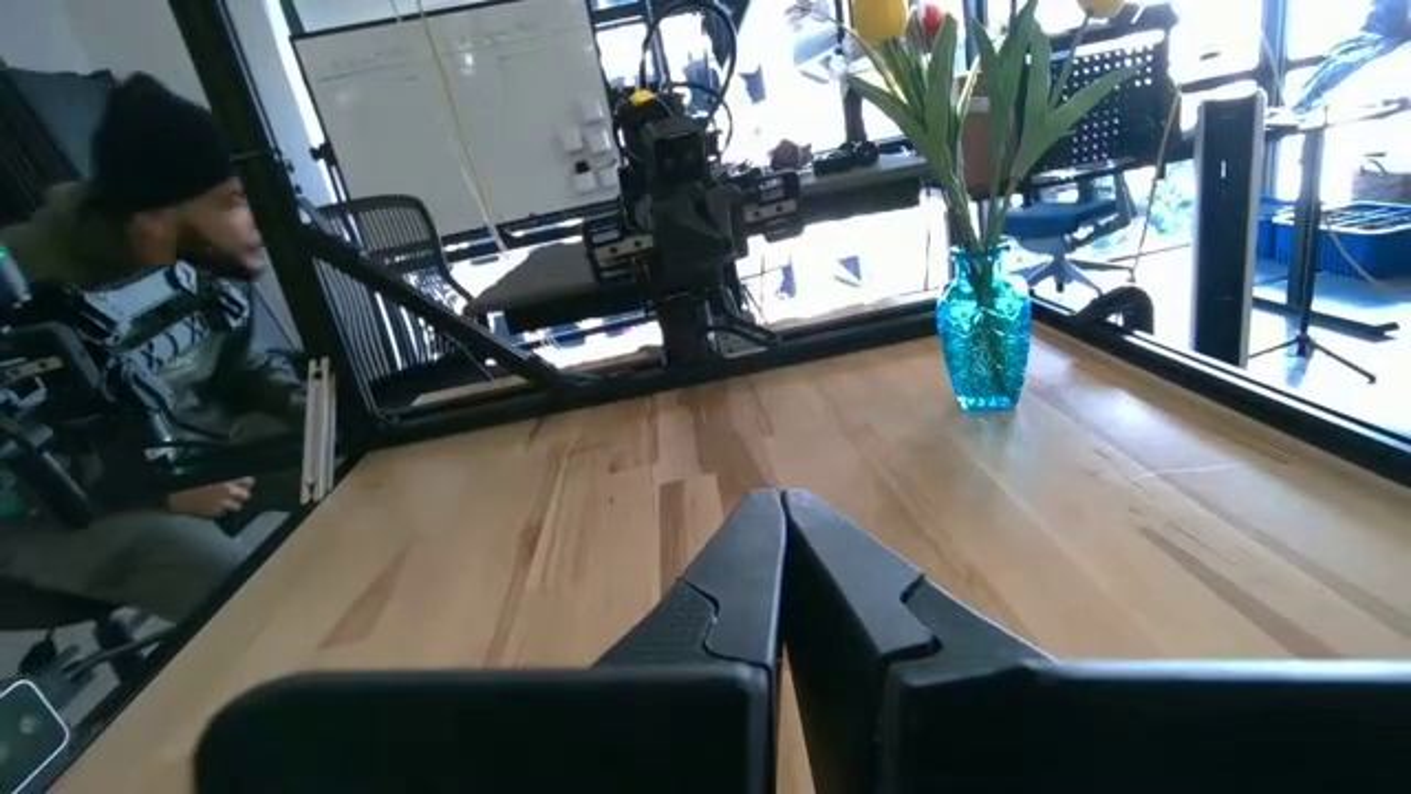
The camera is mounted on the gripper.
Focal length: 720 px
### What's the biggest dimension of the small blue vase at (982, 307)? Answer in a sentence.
I make the small blue vase at (982, 307) about 12.3 cm.

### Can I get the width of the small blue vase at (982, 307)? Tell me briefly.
About 6.8 cm across.

